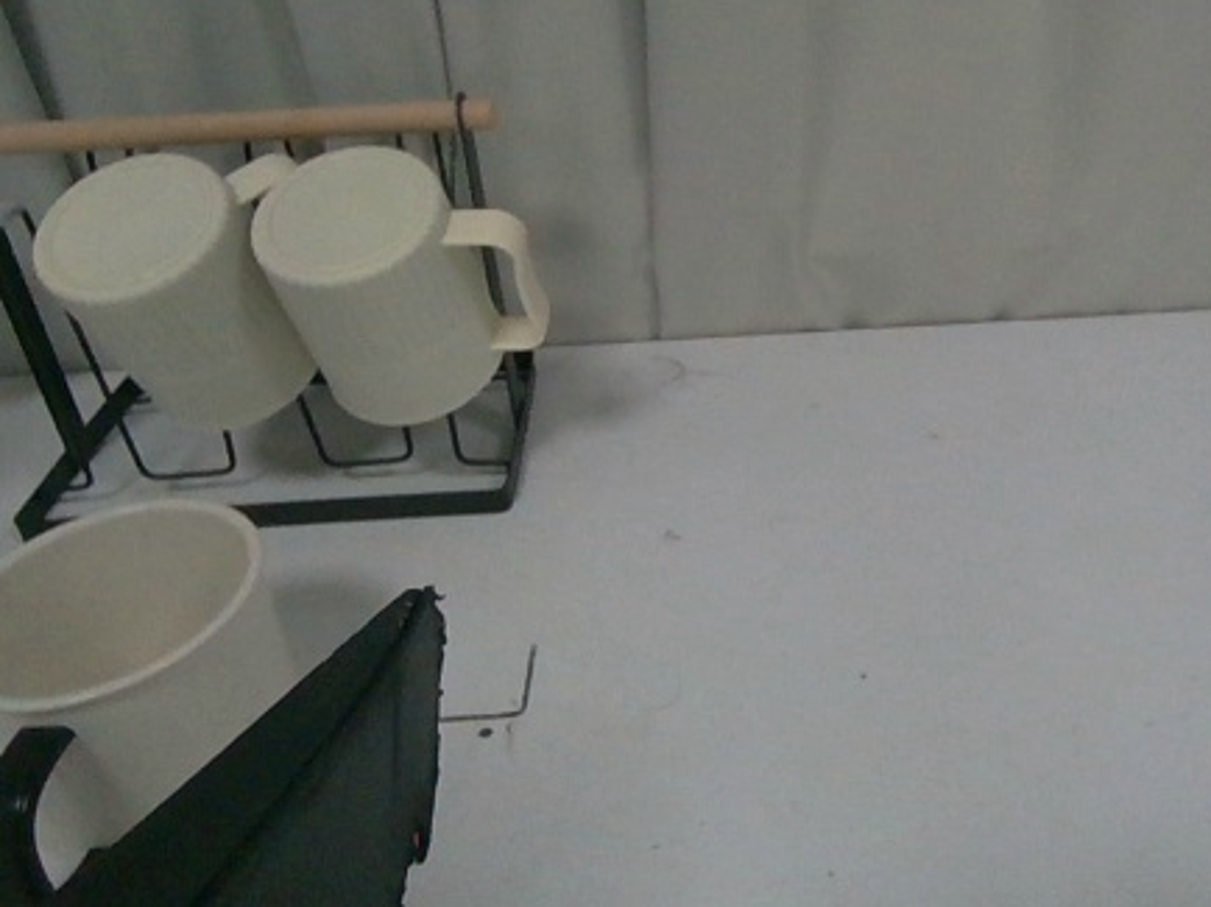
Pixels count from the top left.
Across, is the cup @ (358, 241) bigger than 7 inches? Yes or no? no
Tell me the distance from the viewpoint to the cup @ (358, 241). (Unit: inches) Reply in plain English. Looks like 16.7 inches.
